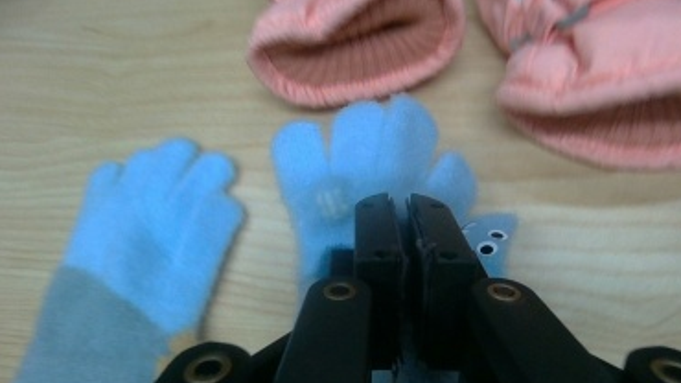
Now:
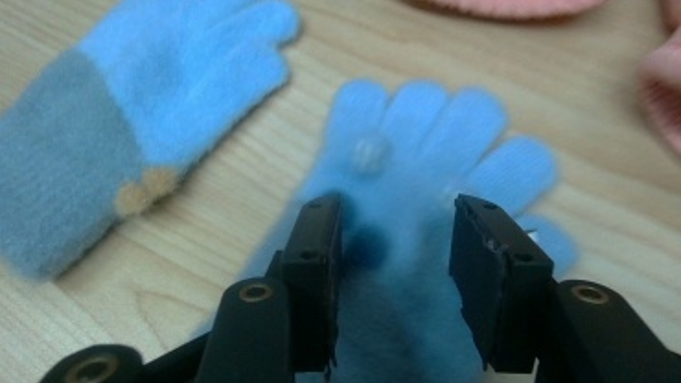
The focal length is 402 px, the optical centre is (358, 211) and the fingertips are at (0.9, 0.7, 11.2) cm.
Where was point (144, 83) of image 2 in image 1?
[136, 271]
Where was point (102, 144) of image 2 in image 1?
[125, 336]
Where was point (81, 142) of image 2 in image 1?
[108, 342]
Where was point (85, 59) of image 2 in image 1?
[78, 271]
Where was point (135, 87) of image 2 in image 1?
[131, 278]
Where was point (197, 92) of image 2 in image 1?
[181, 258]
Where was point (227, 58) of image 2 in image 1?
[191, 218]
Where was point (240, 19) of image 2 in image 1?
[187, 183]
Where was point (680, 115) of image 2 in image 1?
[536, 121]
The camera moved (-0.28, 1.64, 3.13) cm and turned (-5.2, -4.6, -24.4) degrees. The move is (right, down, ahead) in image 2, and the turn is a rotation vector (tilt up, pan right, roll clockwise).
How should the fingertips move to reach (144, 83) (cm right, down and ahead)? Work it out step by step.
Same point in image 1: (136, 271)
Lens distortion: small
With the camera's turn undone = (136, 271) rotated by (5.2, 4.6, 24.4) degrees = (178, 147)
Parallax in y = 147 − 83 = 64 px
Pixels from centre = 147 − 211 = -64 px
Depth = (focal length × move down − pixels from centre × move ahead) / parallax = (402 × 1.64 − (-64) × 3.13) / 64 = (659.28 − (-200.32)) / 64 = 859.6 / 64 = 13.4 cm
Right of the camera = (x − centre x) × depth / focal length = (144 − 358) × 13.4 / 402 = -7.1 cm
Down from the camera = (y − centre y) × depth / focal length = (83 − 211) × 13.4 / 402 = -4.3 cm
Offset = (right, down, depth) − fingertips = (-7.1, -4.3, 13.4) − (0.9, 0.7, 11.2) = (-8.0, -5.0, 2.2) cm
Between the fingers? no
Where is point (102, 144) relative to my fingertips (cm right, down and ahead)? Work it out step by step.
Same point in image 1: (125, 336)
Lens distortion: small
With the camera's turn undone = (125, 336) rotated by (5.2, 4.6, 24.4) degrees = (147, 200)
Parallax in y = 200 − 144 = 56 px
Pixels from centre = 200 − 211 = -11 px
Depth = (focal length × move down − pixels from centre × move ahead) / parallax = (402 × 1.64 − (-11) × 3.13) / 56 = (659.28 − (-34.43)) / 56 = 693.71 / 56 = 12.4 cm
Right of the camera = (x − centre x) × depth / focal length = (102 − 358) × 12.4 / 402 = -7.9 cm
Down from the camera = (y − centre y) × depth / focal length = (144 − 211) × 12.4 / 402 = -2.1 cm
Offset = (right, down, depth) − fingertips = (-7.9, -2.1, 12.4) − (0.9, 0.7, 11.2) = (-8.8, -2.8, 1.2) cm
Between the fingers? no
